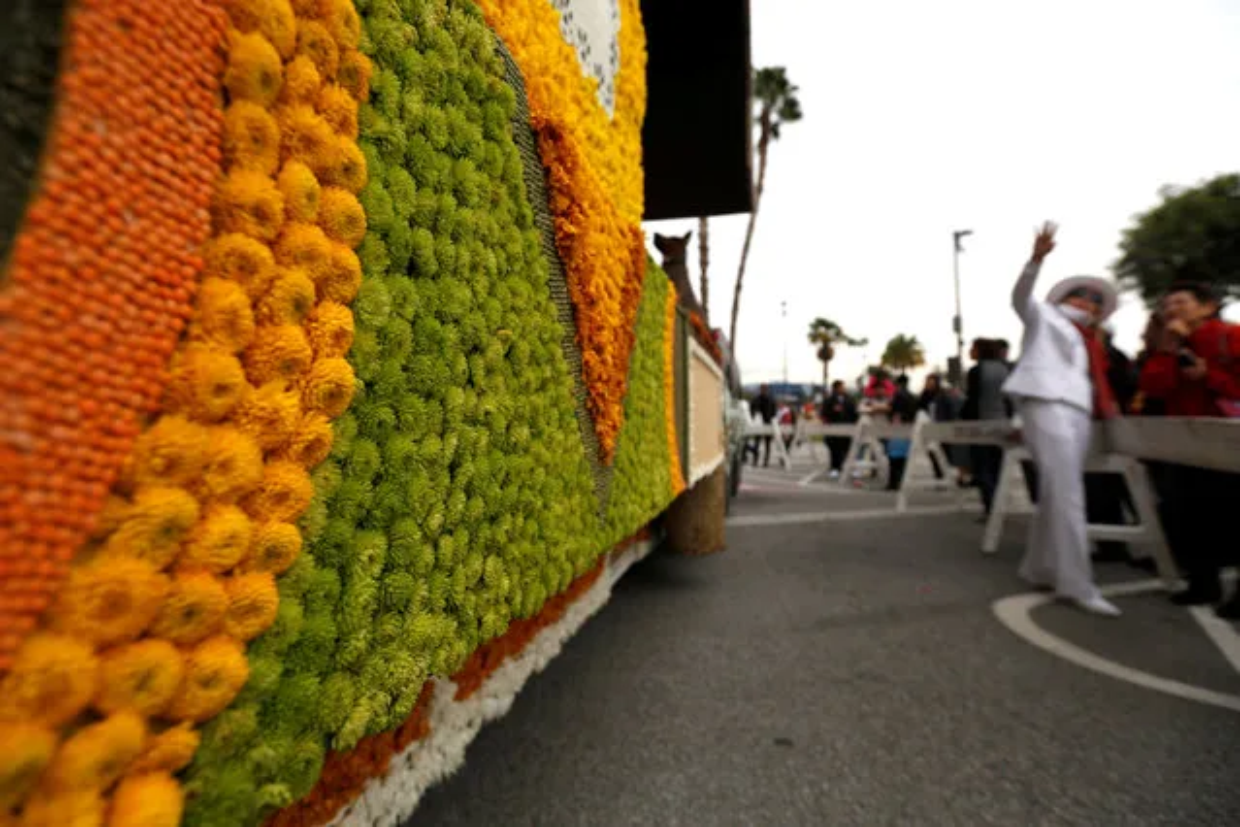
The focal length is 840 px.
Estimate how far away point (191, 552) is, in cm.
117.5
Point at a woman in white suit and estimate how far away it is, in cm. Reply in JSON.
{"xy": [1062, 418], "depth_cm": 397.2}
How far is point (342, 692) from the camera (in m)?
1.33
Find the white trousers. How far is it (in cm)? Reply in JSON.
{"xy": [1058, 499], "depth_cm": 395.4}
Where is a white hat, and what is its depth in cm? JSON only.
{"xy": [1089, 286], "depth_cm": 429.4}
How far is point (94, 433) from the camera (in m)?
1.10
